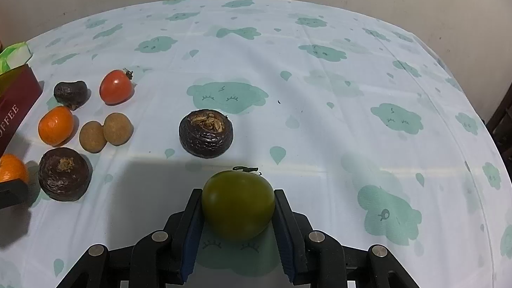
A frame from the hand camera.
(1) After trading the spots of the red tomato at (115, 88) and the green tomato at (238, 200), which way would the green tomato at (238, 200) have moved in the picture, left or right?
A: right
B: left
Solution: B
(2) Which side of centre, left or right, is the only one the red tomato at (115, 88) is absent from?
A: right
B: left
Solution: A
